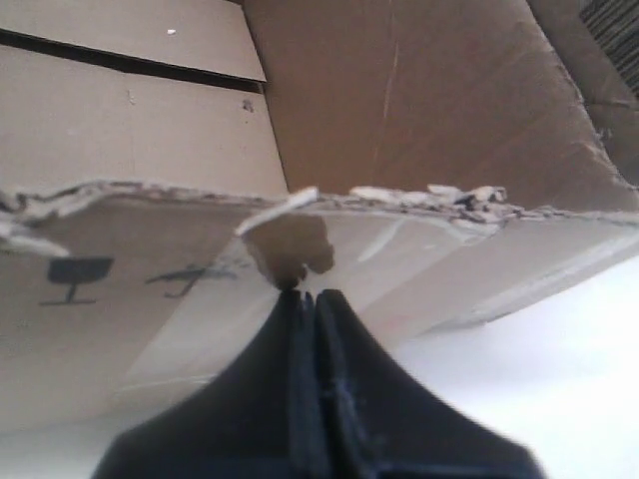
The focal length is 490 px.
The camera sees the point at (43, 23) at a depth of 0.282 m.
Comparing the point at (31, 65) and the point at (230, 85), the smaller distance from the camera belongs to the point at (31, 65).
The real-world distance between the point at (413, 65) and the point at (302, 38) is approximately 0.095 m.
Relative to the camera, the point at (365, 140) sits at a depth of 0.266 m.
